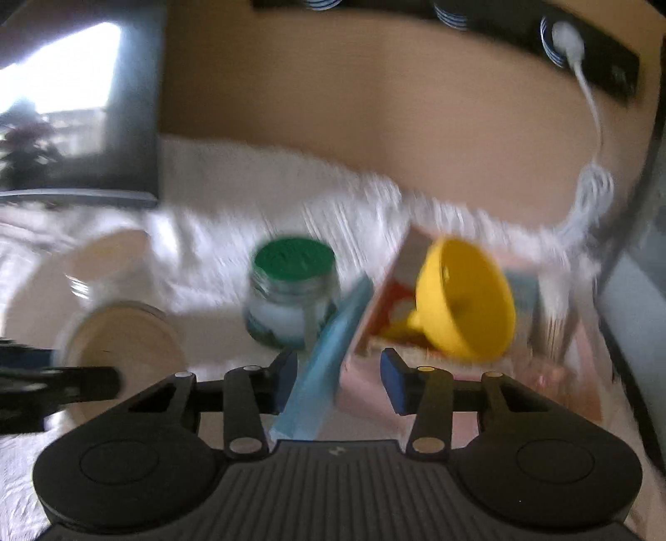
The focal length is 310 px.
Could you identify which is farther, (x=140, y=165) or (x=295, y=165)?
(x=295, y=165)

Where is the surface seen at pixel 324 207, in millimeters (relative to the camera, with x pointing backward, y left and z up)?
(-336, 8, 80)

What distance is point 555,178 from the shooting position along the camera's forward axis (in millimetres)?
302

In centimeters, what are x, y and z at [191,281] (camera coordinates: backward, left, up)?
(-31.1, 15.2, -0.2)

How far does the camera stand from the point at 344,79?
288 mm

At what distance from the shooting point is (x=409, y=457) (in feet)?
0.176

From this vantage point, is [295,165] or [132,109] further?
[295,165]

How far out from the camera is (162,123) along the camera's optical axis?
33.6 centimetres

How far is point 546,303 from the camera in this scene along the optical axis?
0.279 m

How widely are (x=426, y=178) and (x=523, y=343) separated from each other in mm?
219

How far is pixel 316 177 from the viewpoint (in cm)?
33.2

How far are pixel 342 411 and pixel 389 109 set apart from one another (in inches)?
12.10

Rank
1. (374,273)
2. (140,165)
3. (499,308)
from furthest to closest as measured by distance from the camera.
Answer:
(374,273) > (140,165) > (499,308)

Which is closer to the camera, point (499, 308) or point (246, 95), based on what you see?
point (499, 308)

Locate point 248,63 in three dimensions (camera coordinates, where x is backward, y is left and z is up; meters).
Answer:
(-0.284, 0.096, 0.250)

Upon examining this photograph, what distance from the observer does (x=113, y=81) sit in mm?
193

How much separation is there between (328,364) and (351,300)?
0.059 metres

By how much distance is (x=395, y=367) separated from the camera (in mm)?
100

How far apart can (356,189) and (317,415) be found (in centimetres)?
24.2

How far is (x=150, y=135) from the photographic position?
225 millimetres

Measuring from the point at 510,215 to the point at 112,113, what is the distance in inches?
18.72

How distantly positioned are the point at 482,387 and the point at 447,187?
323 millimetres

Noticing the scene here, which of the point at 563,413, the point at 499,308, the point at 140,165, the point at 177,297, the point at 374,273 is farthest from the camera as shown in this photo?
the point at 374,273
